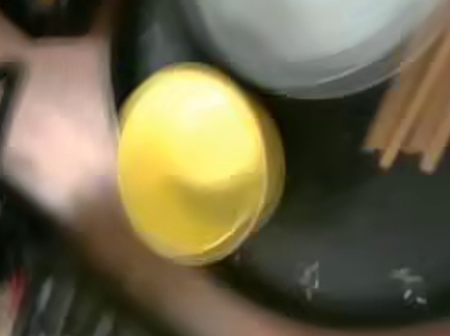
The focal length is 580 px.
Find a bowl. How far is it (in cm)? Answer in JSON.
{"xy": [197, 158], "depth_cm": 42.0}
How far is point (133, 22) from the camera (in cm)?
46.3
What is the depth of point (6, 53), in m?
0.571
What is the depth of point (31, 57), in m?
0.548
